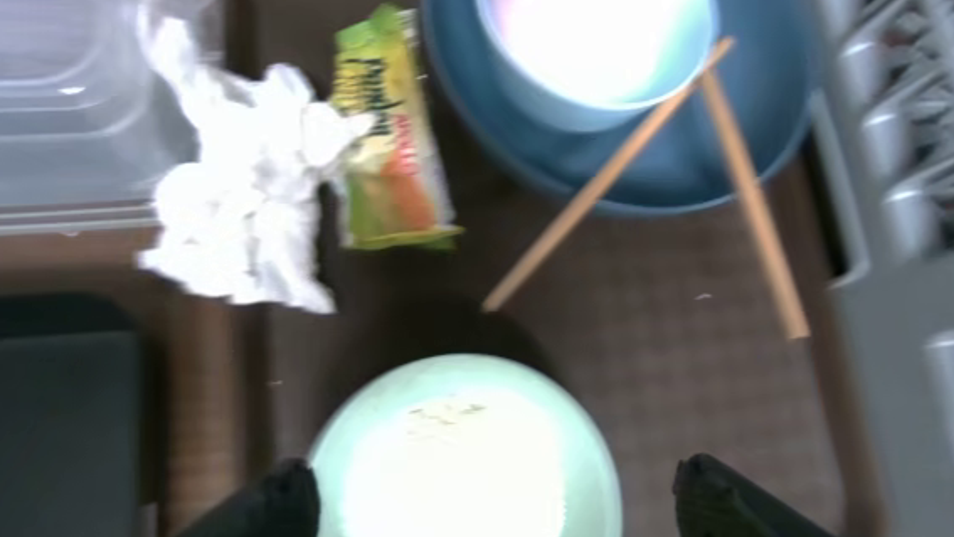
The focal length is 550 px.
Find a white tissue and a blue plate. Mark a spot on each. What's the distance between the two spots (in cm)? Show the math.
White tissue: pixel (236, 199), depth: about 23.4 cm
Blue plate: pixel (673, 182), depth: about 28.8 cm
Difference across the image: about 20.7 cm
Depth difference = 28.8 - 23.4 = 5.4 cm
Distance = sqrt(difference across the image^2 + depth difference^2) = sqrt(20.7^2 + 5.4^2) = 21.4 cm
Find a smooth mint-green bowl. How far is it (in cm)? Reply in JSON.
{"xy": [429, 386], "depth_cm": 23.7}
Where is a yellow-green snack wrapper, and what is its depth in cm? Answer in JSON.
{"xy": [392, 184], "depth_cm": 26.9}
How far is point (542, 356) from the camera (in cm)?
26.9
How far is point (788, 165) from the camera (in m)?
0.310
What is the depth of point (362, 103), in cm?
27.4
